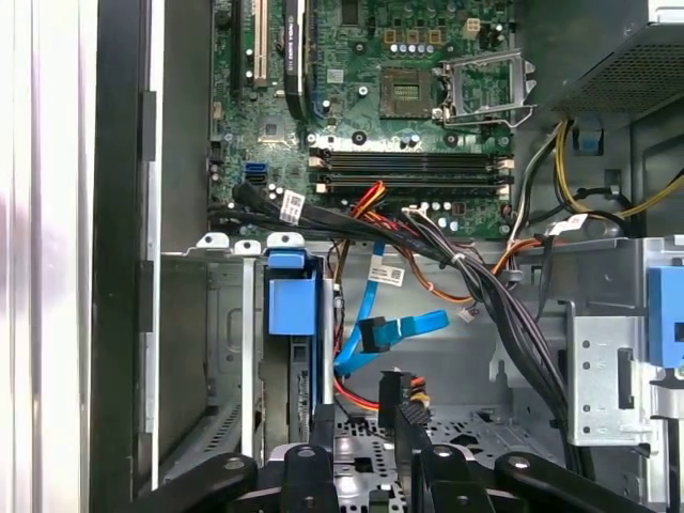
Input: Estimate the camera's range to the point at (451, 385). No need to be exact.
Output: 36 centimetres
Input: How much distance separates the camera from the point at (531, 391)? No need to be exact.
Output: 32 centimetres
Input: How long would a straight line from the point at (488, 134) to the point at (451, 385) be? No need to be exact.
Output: 21 centimetres
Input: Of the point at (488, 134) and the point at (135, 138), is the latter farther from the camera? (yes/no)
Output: no
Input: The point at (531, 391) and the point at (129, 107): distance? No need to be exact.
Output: 32 centimetres
